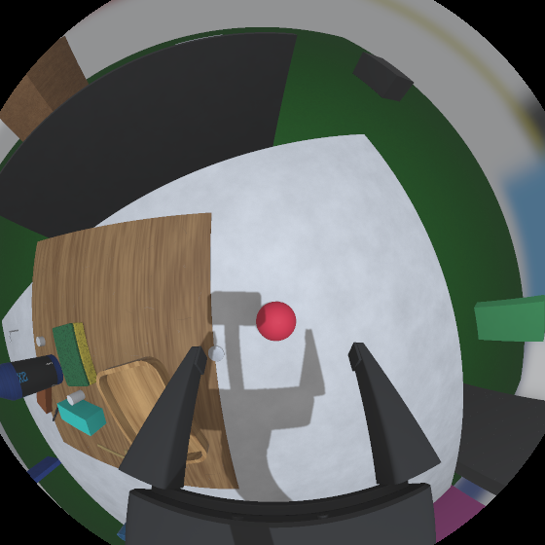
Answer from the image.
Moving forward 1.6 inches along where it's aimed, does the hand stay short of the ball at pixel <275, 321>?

yes

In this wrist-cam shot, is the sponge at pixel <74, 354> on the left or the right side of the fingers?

Left, that's it.

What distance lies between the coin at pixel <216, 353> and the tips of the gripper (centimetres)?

Around 11.7 centimetres to the coin at pixel <216, 353>.

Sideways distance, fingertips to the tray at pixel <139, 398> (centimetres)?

About 18.0 centimetres left.

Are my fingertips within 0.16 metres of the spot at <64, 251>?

no

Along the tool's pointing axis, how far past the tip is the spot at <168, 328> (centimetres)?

Close to 6.2 centimetres.

